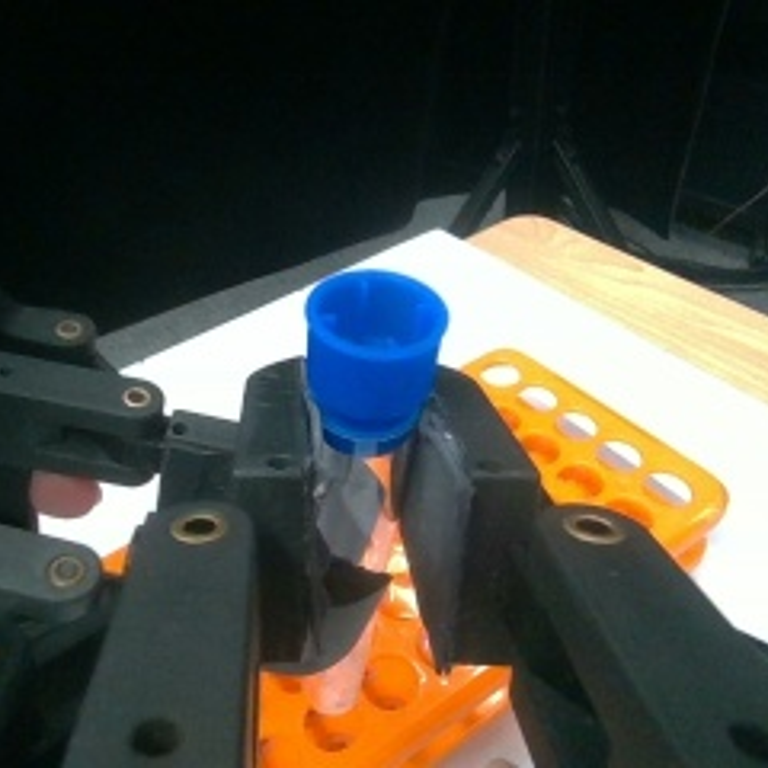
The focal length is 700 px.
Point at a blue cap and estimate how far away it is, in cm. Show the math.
Pixel: (376, 312)
Opposite edges: (308, 361), (436, 361)
Apparent size = 436 - 308 = 128 px
Real size ≈ 1.3 cm
Distance = focal length * real size / apparent size = 700 * 1.3 / 128 = 7.1 cm
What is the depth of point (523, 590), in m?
0.073
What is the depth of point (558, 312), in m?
0.440
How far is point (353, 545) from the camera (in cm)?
9.2
